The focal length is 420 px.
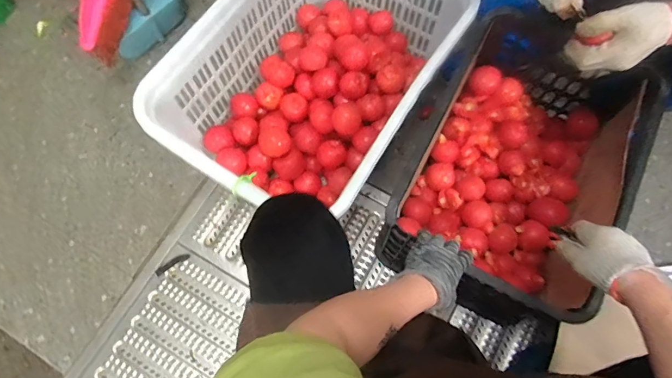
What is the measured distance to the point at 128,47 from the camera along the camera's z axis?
0.983m

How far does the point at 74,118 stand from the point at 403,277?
892 millimetres

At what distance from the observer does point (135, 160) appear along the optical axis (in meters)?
0.946

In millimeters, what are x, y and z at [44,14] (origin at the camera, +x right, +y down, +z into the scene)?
(-733, -440, 1062)

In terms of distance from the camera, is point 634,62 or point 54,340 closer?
point 634,62

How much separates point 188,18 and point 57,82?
0.350 meters

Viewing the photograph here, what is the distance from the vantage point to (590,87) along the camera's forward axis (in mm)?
829

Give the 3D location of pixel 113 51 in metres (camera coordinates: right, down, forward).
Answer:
(-0.480, -0.296, 0.909)

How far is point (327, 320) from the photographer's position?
0.361 meters

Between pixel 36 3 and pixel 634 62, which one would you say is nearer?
pixel 634 62

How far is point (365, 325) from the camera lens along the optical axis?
0.398 m

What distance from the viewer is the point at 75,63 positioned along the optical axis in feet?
3.368

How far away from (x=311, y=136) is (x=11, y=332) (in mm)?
711

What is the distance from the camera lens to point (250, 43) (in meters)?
0.880

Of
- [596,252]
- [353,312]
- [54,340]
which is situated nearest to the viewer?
[353,312]

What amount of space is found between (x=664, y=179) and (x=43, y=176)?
4.537 feet

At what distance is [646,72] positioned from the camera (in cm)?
72.5

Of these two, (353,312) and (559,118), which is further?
(559,118)

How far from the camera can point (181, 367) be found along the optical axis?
802 millimetres

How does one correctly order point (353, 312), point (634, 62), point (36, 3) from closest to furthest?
1. point (353, 312)
2. point (634, 62)
3. point (36, 3)

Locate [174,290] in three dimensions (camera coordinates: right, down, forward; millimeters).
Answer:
(-331, 208, 853)

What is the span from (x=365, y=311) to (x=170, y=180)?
0.659 meters

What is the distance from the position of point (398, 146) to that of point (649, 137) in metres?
0.465
